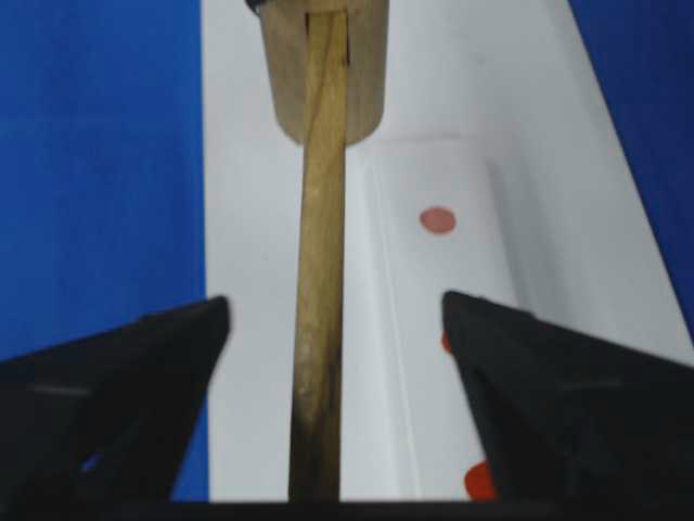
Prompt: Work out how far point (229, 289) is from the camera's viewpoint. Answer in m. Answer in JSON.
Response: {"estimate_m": 0.330}

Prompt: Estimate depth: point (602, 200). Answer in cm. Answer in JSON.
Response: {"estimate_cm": 35.4}

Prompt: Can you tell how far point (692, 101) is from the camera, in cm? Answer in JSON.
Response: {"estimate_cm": 38.4}

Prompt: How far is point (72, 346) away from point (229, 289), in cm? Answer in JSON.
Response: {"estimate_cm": 22.6}

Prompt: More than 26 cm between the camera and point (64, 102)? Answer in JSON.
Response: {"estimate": true}

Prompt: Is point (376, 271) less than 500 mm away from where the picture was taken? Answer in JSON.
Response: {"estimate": true}

